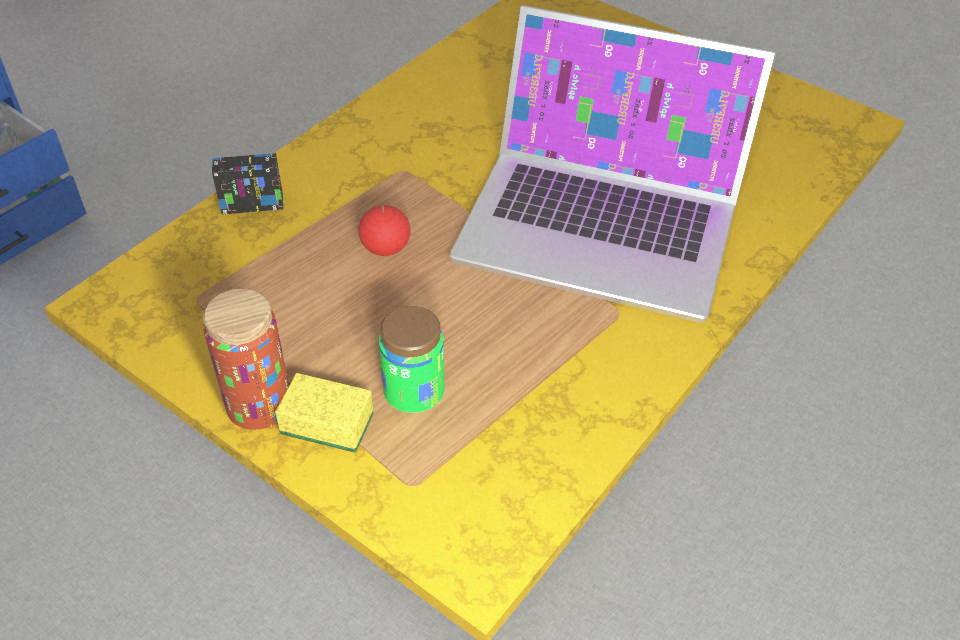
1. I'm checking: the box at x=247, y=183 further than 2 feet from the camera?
Yes
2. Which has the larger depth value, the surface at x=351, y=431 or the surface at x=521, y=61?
The surface at x=521, y=61
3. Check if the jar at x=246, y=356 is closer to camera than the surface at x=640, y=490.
Yes
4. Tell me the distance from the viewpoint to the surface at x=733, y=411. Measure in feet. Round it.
Around 7 feet
